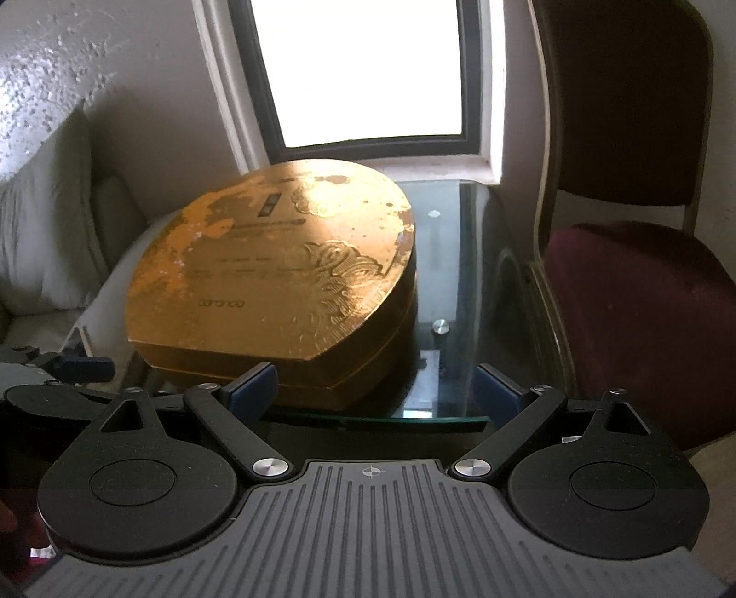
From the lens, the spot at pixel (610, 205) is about 484 millimeters away.
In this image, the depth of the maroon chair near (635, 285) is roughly 410 millimeters.
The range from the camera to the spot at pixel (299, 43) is 550 millimeters.
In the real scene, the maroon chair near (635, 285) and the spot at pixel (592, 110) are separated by 275 millimeters, point to point.
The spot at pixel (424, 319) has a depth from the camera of 432 millimeters.
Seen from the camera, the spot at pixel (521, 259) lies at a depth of 551 millimeters.
